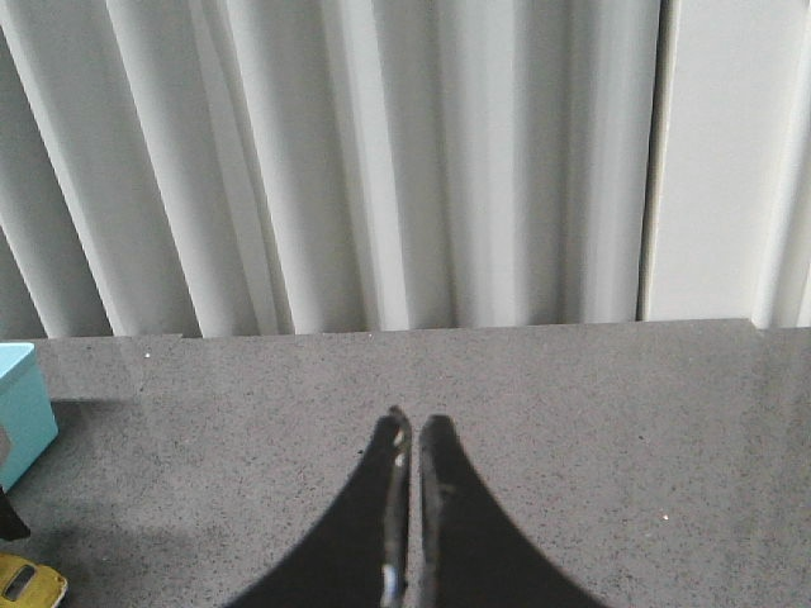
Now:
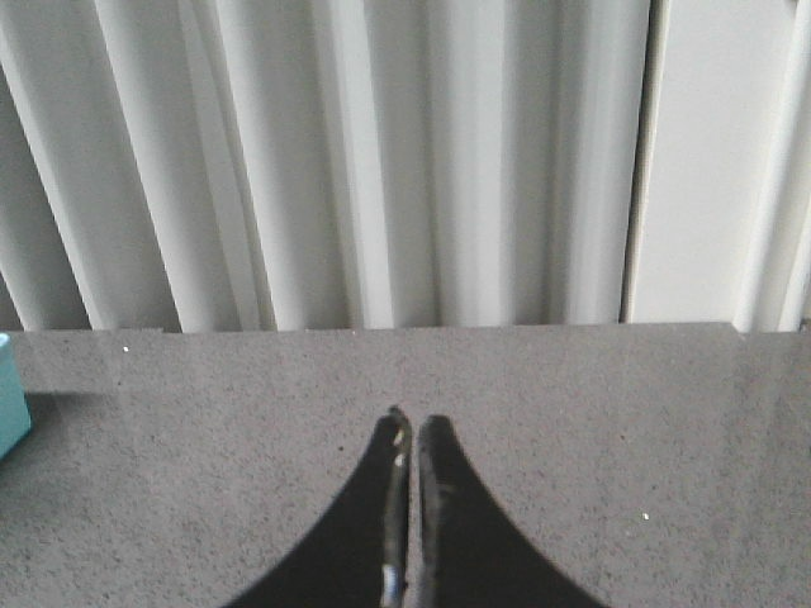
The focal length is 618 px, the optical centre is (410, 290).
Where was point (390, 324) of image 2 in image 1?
[407, 326]
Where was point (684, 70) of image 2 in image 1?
[698, 67]
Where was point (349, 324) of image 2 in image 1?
[365, 327]
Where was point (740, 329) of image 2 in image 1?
[758, 326]
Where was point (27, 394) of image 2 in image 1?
[53, 401]
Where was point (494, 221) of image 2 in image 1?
[508, 222]
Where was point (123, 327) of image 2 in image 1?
[144, 333]
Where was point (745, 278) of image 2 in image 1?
[763, 274]
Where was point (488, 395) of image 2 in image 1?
[505, 397]
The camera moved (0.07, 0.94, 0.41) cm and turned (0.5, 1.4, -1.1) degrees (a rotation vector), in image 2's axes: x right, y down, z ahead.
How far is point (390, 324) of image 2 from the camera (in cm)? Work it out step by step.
Match in image 1: (407, 326)
Lens distortion: small
With the camera's turn undone = (407, 326) rotated by (-0.5, -1.4, 1.1) degrees = (391, 331)
Disparity in y = 331 − 324 = 7 px, too small to triangulate
Estimated depth ≈ 75.6 cm
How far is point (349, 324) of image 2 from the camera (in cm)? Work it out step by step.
Match in image 1: (365, 327)
Lens distortion: small
With the camera's turn undone = (365, 327) rotated by (-0.5, -1.4, 1.1) degrees = (349, 331)
Disparity in y = 331 − 324 = 7 px, too small to triangulate
Estimated depth ≈ 79.1 cm
